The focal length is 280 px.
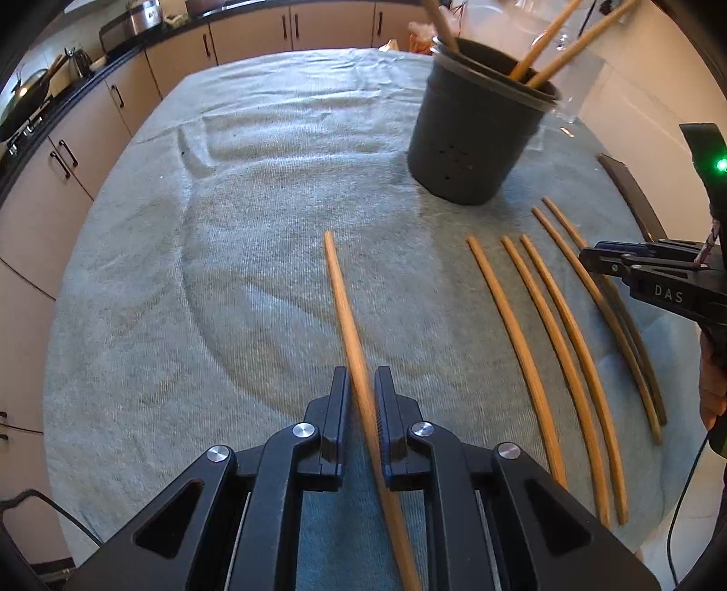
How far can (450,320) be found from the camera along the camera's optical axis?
0.144 metres

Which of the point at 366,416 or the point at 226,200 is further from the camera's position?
the point at 226,200

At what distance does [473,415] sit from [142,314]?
195 mm

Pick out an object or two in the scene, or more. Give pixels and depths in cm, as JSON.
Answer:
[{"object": "towel-covered bench", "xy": [255, 192], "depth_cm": 17.2}, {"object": "black holder", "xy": [476, 122], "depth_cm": 11.8}]

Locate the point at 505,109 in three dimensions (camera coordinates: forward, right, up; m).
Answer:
(0.103, 0.074, 0.099)

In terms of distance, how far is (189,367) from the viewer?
123mm

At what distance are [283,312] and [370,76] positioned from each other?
12.34 inches

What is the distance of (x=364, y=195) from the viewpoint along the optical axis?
0.571ft

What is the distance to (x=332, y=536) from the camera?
9.7 centimetres

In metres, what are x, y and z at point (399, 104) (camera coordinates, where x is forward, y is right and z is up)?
(0.232, 0.039, 0.202)

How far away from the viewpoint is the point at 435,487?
0.180ft

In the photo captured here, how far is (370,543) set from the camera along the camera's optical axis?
0.315 ft

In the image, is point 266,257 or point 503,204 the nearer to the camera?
point 266,257

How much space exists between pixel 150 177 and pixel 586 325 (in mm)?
370

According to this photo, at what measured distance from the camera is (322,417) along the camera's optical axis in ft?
0.287

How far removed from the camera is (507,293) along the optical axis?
6.05 inches

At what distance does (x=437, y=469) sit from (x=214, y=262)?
153 mm

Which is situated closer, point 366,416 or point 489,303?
point 366,416
